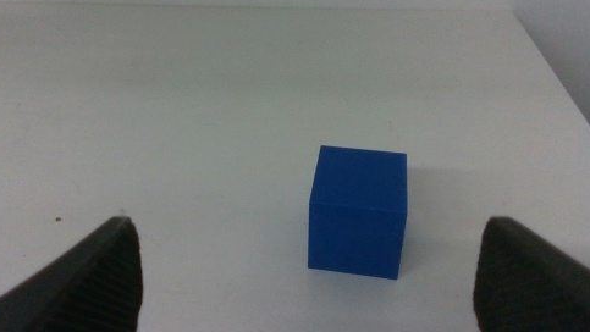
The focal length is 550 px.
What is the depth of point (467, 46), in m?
0.554
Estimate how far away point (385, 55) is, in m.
0.537
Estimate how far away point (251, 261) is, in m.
0.318
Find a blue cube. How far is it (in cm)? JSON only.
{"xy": [359, 186], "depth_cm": 28.9}
